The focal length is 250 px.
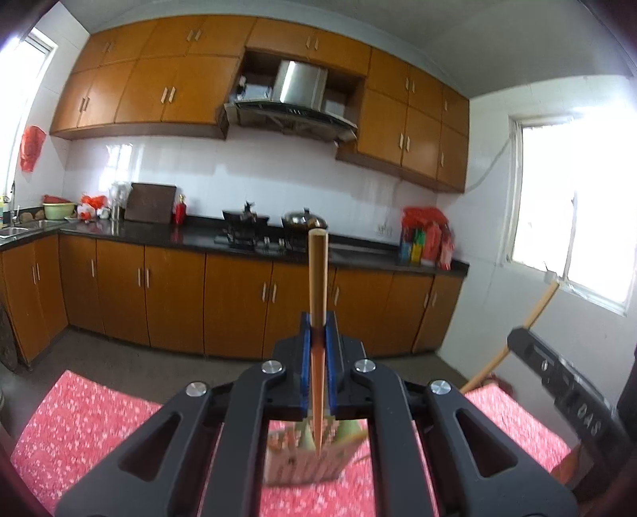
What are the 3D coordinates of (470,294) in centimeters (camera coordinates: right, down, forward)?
(119.0, 27.5, 162.1)

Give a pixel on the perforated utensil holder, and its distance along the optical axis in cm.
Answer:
(307, 463), 23.4 cm

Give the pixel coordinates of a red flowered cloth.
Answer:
(92, 422)

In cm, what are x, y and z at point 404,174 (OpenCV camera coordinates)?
(68.0, -66.9, 175.8)

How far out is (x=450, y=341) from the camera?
68.37 inches

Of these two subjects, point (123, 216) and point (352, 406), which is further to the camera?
point (123, 216)

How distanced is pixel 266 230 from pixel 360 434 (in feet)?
4.730

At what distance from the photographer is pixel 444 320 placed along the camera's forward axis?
5.719ft

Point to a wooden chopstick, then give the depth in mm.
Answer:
(317, 278), 96 mm

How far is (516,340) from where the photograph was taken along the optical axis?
4.51 inches

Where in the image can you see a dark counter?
[127, 231]

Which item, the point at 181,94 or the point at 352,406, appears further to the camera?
the point at 181,94

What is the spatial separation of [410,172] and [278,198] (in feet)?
3.289

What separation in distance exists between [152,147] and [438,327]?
2633mm

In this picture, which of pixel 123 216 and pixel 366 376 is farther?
pixel 123 216

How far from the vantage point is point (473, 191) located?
1662 mm

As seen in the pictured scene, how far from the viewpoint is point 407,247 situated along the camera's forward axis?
1.913 metres

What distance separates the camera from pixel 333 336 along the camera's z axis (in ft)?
0.324

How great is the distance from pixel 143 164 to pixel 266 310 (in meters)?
1.422

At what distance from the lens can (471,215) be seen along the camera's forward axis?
168.7cm

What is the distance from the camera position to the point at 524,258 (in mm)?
1266
